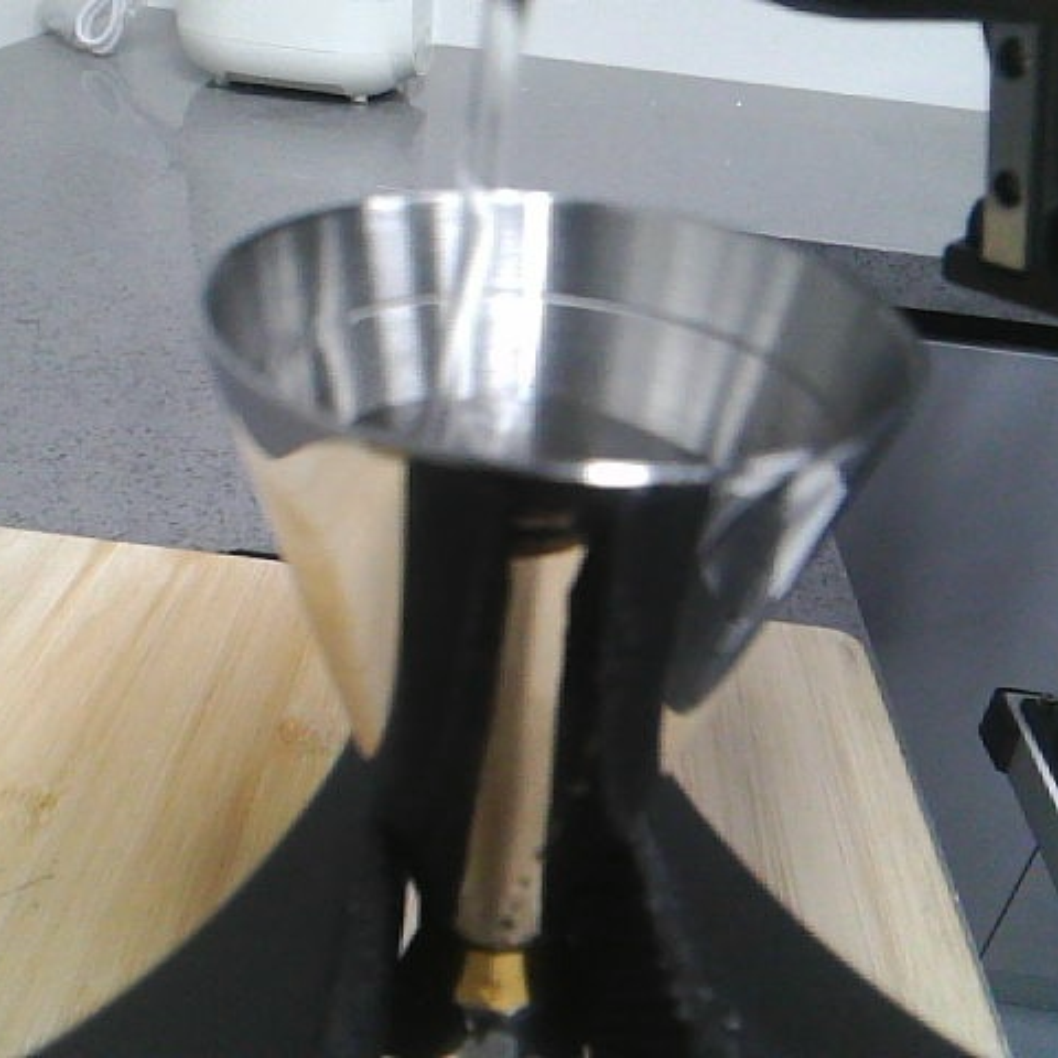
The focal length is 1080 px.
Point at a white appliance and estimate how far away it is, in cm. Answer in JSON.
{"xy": [355, 49], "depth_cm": 91.1}
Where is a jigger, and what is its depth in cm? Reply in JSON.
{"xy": [547, 472], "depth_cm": 6.1}
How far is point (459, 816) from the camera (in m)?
0.076
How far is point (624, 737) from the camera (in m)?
0.074
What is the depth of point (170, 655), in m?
0.290
